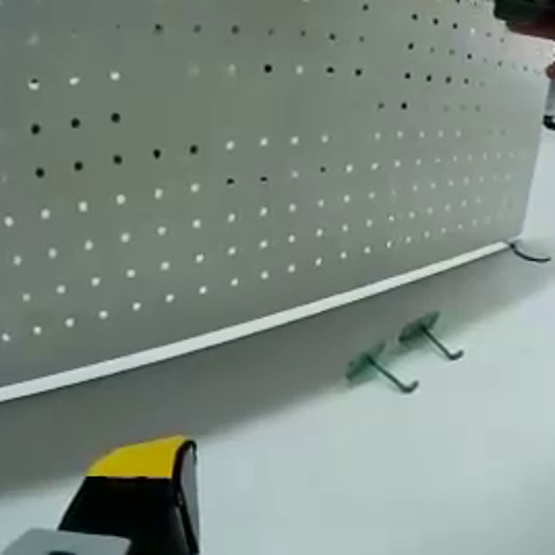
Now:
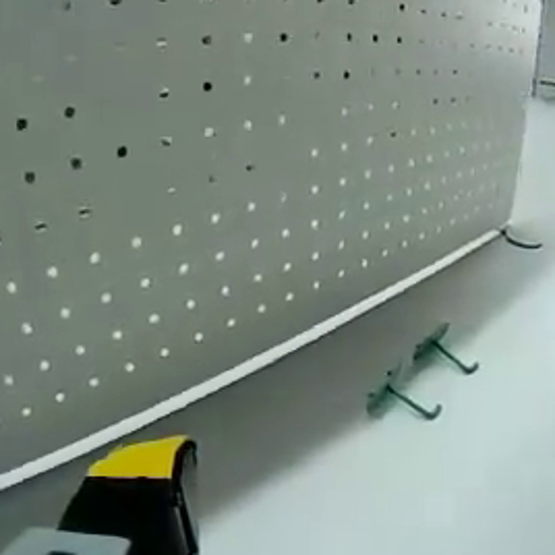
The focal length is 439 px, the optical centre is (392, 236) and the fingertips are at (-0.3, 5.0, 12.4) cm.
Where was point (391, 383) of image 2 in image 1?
[373, 357]
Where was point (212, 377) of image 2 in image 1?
[211, 332]
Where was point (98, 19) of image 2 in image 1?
[139, 5]
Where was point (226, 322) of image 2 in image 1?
[230, 280]
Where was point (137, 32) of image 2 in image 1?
[170, 19]
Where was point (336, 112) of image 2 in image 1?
[348, 106]
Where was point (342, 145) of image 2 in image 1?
[352, 137]
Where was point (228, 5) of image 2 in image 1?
[255, 3]
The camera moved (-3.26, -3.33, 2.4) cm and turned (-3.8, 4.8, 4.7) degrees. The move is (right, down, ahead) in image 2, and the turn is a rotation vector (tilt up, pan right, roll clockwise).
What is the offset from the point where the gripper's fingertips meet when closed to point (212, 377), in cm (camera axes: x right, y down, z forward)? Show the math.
Same point in image 1: (211, 332)
Lens distortion: too large to triangulate
Estimated depth ~ 28.4 cm
Right of the camera ~ -12.9 cm
Down from the camera ~ 10.1 cm
Offset = (right, down, depth) - fingertips = (-12.9, 10.1, 28.4) - (-0.3, 5.0, 12.4) = (-12.6, 5.1, 16.0) cm
Between the fingers? no
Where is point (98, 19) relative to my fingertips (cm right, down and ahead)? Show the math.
Same point in image 1: (139, 5)
Lens distortion: too large to triangulate
Estimated depth ~ 15.4 cm
Right of the camera ~ -13.9 cm
Down from the camera ~ -10.3 cm
Offset = (right, down, depth) - fingertips = (-13.9, -10.3, 15.4) - (-0.3, 5.0, 12.4) = (-13.6, -15.3, 3.0) cm
Between the fingers? no
